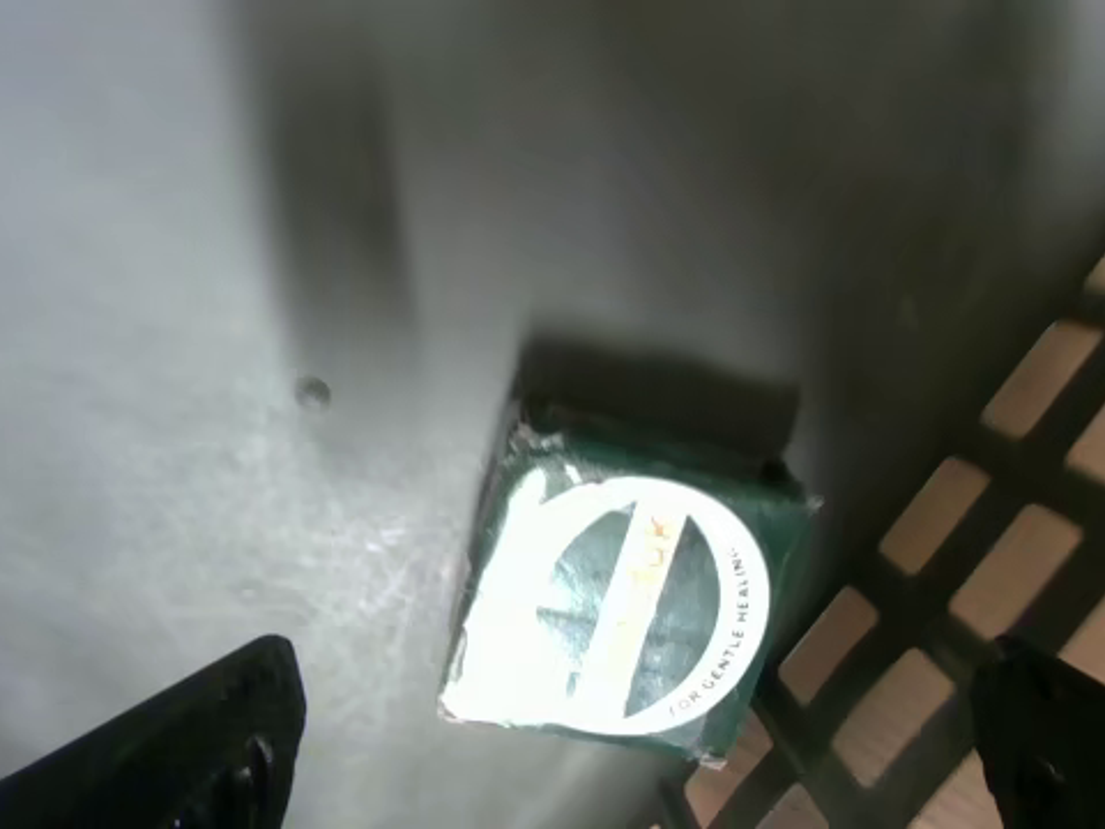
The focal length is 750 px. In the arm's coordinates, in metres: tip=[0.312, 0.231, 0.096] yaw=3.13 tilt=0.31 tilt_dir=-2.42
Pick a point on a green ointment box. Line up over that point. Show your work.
Green ointment box: pixel (643, 528)
Where the gripper would land: (564, 527)
Offset right in the picture ≈ 0.016 m
Offset up in the picture ≈ -0.001 m
Picture right, in the arm's axes = (cos(yaw), sin(yaw)) = (cos(3.13), sin(3.13)) = (-1.000, 0.012)
Picture up, in the arm's axes = (-sin(yaw), cos(yaw)) = (-0.012, -1.000)
Move = offset right × picture right + offset up × picture up = 0.016 × (-1.000, 0.012) + (-0.001) × (-0.012, -1.000) = (-0.016, 0.001) m
Goal = tip + move = (0.312, 0.231) + (-0.016, 0.001) = (0.296, 0.232) m
Distance to move = √((-0.016)² + 0.001²) = 0.016 m
Lined up before the move (within 0.02 m)? 0.016 < 0.02, so yes
